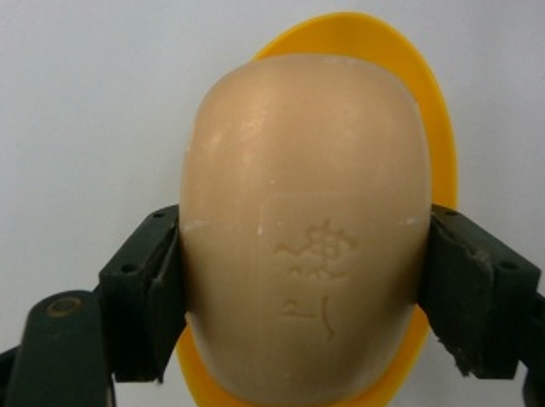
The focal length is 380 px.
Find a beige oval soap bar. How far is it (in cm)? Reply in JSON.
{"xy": [305, 197], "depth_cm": 7.2}
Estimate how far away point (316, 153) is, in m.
0.072
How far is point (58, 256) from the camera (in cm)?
17.3
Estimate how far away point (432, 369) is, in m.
0.156
